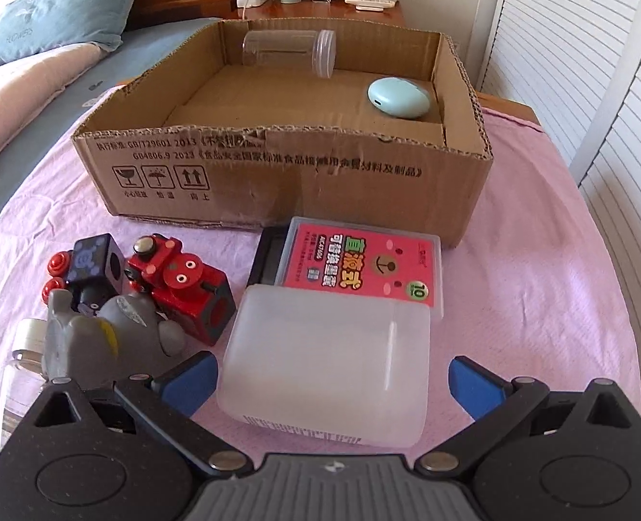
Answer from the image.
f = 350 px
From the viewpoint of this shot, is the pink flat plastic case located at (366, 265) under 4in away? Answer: No
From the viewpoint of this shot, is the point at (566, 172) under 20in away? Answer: Yes
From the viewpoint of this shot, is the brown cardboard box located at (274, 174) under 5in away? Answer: No
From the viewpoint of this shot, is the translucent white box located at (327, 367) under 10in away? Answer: Yes
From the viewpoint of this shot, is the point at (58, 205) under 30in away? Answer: Yes
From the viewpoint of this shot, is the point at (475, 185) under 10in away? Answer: Yes
